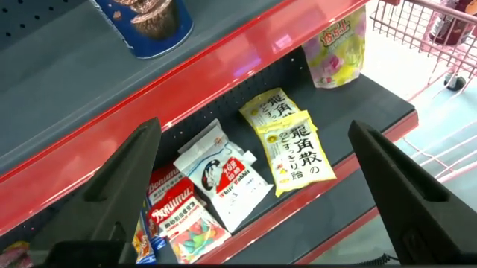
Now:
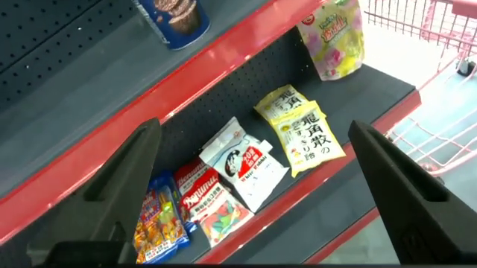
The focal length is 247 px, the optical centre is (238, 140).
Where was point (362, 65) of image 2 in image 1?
[360, 75]
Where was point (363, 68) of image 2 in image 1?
[360, 79]
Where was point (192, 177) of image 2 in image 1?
[165, 184]
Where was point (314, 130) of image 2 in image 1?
[304, 145]
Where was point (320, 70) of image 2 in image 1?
[314, 76]
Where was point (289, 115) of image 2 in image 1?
[277, 123]
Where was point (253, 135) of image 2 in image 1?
[235, 143]
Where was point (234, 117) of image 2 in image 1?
[216, 120]
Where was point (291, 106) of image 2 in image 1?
[280, 113]
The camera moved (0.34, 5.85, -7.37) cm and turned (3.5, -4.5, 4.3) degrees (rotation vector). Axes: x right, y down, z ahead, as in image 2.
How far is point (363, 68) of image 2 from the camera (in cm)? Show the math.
In image 1: (360, 79)
Lens distortion: small
Corrected for the turn = (360, 79) rotated by (-3.5, 4.5, -4.3) degrees = (379, 83)
Parallax in x = 379 - 363 = 16 px
Pixels from centre = 379 - 238 = 141 px
Depth = (focal length * move right - pixels from centre * move ahead) / parallax = (247 * 0.34 - 141 * (-7.37)) / 16 = (83.98 - (-1039.17)) / 16 = 1123.15 / 16 = 70.2 cm
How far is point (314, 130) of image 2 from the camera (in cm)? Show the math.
In image 1: (304, 145)
Lens distortion: small
Corrected for the turn = (304, 145) rotated by (-3.5, 4.5, -4.3) degrees = (326, 155)
Parallax in y = 155 - 130 = 25 px
Pixels from centre = 155 - 140 = 15 px
Depth = (focal length * move down - pixels from centre * move ahead) / parallax = (247 * 5.85 - 15 * (-7.37)) / 25 = (1444.95 - (-110.55)) / 25 = 1555.5 / 25 = 62.2 cm
